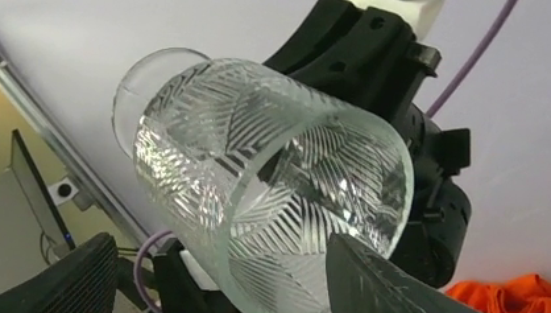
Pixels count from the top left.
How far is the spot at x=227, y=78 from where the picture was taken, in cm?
approx. 18.6 centimeters
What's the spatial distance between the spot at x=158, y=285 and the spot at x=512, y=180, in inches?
approx. 19.8 inches
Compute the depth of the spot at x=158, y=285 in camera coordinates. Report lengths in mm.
approx. 549 millimeters
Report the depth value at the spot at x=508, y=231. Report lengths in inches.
approx. 32.4 inches
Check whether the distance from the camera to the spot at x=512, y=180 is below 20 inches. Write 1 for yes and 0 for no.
0
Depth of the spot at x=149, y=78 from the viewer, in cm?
approx. 21.9 centimeters
